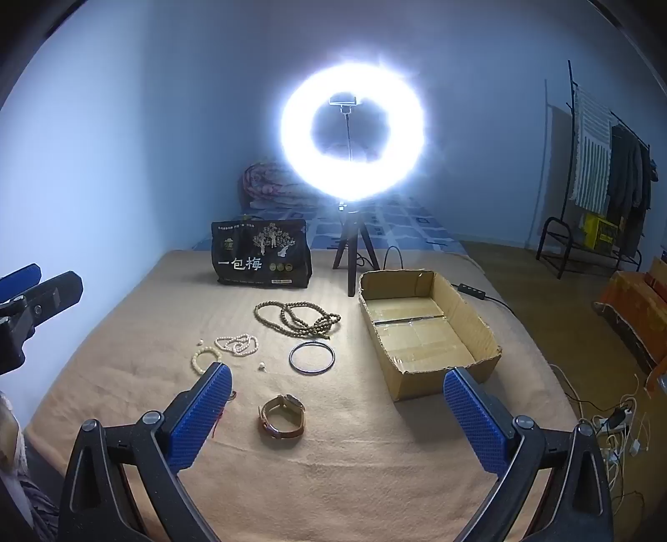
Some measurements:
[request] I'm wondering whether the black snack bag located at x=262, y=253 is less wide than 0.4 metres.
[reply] yes
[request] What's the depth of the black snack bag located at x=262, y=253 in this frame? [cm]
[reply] 56.5 centimetres from the camera.
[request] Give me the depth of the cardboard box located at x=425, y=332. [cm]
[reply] Its depth is about 43.7 centimetres.
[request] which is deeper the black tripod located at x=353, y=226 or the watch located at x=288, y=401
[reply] Probably the black tripod.
